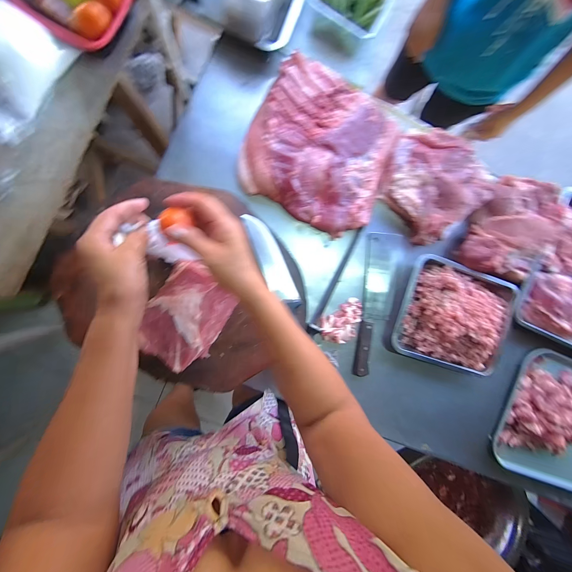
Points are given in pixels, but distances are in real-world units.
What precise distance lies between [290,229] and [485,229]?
48.0 cm

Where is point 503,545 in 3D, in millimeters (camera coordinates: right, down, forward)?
(754, 900, 877)

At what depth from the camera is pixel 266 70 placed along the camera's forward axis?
0.589m

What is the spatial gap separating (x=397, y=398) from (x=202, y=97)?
2.896 ft

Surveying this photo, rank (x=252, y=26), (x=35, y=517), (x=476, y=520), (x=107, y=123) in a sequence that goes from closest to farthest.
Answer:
(x=35, y=517) < (x=252, y=26) < (x=476, y=520) < (x=107, y=123)

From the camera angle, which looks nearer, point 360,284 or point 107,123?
point 360,284

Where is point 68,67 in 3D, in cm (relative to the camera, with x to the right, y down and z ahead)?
(-33.8, -34.0, 39.2)

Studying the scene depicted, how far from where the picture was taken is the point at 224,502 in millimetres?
238

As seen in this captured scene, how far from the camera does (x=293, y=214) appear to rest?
0.600 metres

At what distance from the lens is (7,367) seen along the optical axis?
1.142 meters

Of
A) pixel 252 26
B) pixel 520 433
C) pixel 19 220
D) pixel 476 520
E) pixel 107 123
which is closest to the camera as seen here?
pixel 19 220

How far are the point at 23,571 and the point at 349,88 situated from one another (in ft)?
2.763

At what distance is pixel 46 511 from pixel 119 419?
0.084 metres

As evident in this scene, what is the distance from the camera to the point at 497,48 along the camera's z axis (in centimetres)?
62.2

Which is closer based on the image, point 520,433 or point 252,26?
point 252,26

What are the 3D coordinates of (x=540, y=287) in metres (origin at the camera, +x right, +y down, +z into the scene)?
(0.673, 0.004, 0.667)

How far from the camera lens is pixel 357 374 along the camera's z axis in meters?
0.638

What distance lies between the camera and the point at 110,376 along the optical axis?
27.8 cm

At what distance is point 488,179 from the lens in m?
0.618

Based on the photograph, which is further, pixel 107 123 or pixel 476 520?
pixel 107 123

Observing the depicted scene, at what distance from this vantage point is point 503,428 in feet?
2.306

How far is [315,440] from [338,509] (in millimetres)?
88

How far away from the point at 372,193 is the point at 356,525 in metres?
0.598
